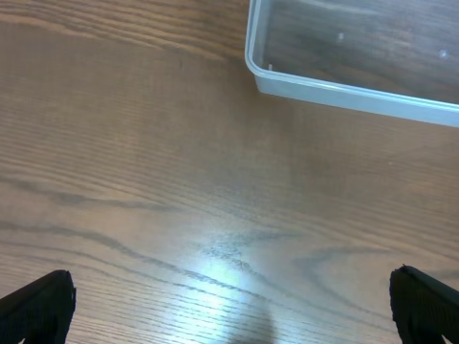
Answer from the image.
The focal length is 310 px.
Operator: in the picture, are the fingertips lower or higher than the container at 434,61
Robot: Lower
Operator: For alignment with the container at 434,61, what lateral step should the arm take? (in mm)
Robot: 226 millimeters right
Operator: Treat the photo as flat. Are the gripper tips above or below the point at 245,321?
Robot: Above
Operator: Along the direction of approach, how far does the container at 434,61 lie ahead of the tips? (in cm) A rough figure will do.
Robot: Approx. 31 centimeters
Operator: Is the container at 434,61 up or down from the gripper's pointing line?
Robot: Up
